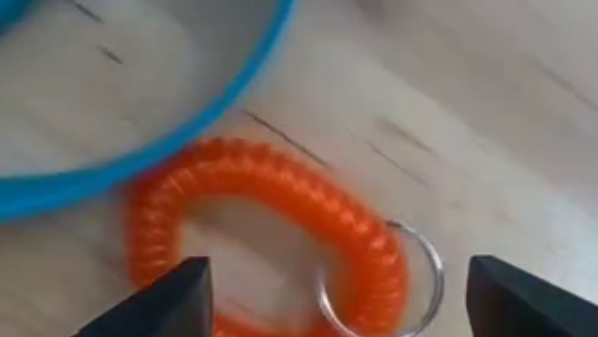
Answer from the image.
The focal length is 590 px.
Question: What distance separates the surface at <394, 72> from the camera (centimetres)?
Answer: 10.2 centimetres

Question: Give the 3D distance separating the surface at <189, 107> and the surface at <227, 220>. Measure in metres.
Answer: 0.022 metres

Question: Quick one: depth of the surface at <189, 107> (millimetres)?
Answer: 102 millimetres

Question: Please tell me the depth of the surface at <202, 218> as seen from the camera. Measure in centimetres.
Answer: 11.0 centimetres

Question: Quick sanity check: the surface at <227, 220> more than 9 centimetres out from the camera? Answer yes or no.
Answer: Yes

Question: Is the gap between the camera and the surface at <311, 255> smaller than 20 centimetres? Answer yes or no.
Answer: Yes

